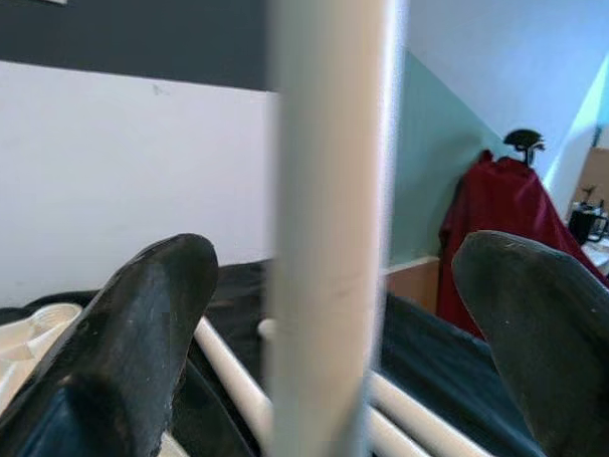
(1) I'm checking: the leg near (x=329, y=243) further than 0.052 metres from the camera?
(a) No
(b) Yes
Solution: b
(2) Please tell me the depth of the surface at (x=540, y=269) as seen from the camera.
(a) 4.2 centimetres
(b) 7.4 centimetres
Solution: b
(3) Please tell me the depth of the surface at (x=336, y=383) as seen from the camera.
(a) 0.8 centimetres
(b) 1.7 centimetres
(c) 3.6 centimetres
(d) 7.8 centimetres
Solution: d
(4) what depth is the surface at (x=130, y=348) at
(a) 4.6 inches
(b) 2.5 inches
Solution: b
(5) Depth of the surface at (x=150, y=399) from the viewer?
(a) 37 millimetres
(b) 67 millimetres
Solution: b
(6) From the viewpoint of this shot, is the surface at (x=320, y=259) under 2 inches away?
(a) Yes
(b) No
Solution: b
